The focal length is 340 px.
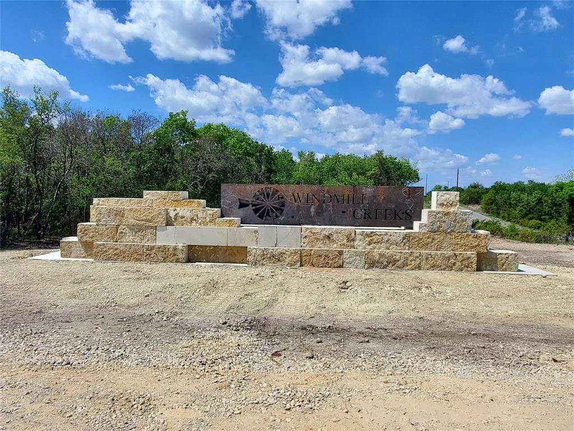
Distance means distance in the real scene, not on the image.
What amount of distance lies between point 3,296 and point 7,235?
26.6ft

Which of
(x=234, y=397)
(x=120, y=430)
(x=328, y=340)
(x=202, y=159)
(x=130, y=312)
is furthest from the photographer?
(x=202, y=159)

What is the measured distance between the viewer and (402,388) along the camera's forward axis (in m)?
2.99

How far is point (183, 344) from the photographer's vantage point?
385 centimetres

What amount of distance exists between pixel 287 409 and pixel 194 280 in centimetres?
438

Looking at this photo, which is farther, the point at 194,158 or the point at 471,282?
the point at 194,158

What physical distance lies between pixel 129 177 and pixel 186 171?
2.78 meters

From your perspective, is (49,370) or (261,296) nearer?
(49,370)

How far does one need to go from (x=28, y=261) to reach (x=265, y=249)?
574 centimetres

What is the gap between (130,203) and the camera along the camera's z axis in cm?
849

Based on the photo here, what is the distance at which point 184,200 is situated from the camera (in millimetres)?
8484

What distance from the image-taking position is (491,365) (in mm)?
3469

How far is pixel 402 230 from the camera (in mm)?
7805

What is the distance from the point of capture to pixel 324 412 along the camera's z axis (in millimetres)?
2643

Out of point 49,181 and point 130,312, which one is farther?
point 49,181

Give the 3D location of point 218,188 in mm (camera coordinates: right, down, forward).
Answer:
(-3257, -1263, 16156)

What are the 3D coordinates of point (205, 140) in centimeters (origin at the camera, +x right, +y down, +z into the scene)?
(-422, -387, 1761)

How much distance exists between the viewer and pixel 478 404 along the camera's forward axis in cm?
277

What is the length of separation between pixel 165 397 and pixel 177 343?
110 centimetres

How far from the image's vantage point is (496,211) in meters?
36.2

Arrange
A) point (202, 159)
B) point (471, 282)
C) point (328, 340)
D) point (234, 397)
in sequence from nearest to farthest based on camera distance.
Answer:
point (234, 397), point (328, 340), point (471, 282), point (202, 159)

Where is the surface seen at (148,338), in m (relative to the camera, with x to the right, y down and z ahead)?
(-1.64, 1.45, 4.03)

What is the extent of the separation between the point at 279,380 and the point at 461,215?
6.35 meters
